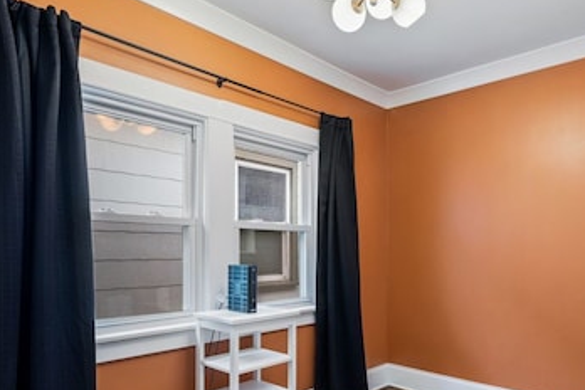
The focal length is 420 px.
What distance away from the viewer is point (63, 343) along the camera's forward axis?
198 cm

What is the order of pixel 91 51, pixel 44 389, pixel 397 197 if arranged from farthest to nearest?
pixel 397 197 → pixel 91 51 → pixel 44 389

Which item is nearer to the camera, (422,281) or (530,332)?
(530,332)

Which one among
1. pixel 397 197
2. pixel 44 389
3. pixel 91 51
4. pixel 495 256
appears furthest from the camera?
pixel 397 197

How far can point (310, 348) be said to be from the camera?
10.2 feet

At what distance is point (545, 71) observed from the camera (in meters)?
2.88

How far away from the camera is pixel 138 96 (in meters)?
2.47

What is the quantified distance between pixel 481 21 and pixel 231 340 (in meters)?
2.41

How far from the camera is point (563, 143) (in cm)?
273

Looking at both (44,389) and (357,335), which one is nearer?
(44,389)

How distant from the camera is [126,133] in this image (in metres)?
2.59

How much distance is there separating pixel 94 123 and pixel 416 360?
9.49ft

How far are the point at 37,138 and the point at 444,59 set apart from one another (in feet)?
8.51

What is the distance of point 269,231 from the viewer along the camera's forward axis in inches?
126

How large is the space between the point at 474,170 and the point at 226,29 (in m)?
2.03

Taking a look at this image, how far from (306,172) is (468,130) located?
1.34m

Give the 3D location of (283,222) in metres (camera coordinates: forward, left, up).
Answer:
(3.27, 0.04, -0.23)

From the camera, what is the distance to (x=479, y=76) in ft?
10.7

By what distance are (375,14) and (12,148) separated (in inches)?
64.2

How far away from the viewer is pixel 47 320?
194 centimetres

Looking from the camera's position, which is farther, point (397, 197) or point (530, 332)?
point (397, 197)

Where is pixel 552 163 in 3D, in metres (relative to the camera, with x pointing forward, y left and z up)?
(2.77, -1.84, 0.22)

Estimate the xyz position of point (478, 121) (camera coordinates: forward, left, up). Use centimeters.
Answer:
(326, -149, 57)
